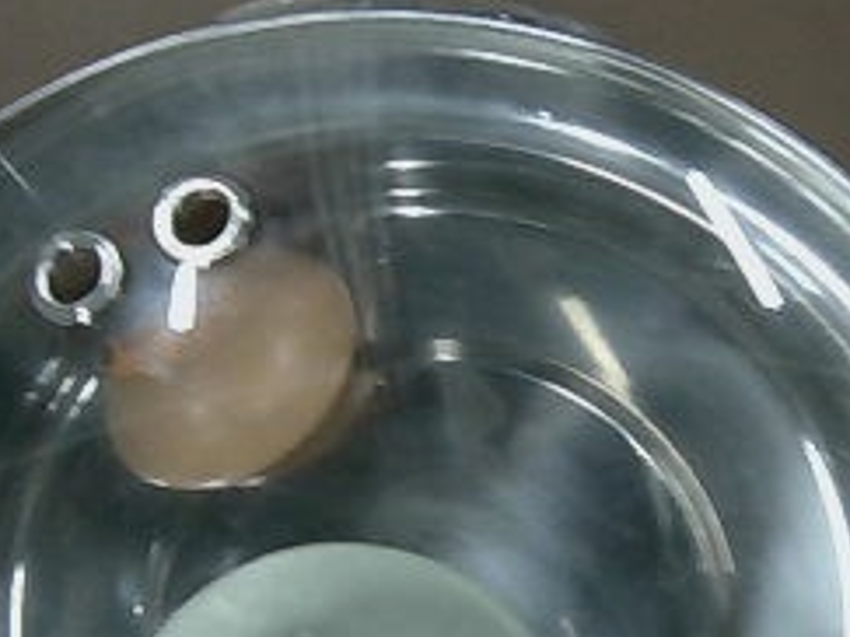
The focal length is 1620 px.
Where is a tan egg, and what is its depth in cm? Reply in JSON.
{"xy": [211, 404], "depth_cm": 33.0}
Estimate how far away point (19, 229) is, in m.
0.282
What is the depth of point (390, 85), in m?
0.276
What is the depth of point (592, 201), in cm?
30.4
